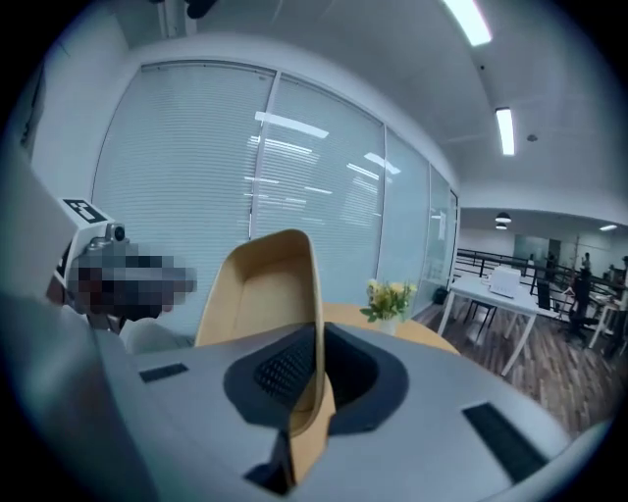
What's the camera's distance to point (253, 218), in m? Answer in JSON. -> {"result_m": 0.811}
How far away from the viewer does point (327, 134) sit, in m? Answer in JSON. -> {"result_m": 0.935}
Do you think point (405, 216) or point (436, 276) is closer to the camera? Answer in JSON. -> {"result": "point (405, 216)"}
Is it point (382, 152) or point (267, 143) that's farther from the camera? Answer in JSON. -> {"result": "point (382, 152)"}
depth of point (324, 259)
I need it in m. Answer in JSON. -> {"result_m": 1.078}
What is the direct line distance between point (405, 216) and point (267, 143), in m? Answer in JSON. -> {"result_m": 1.529}
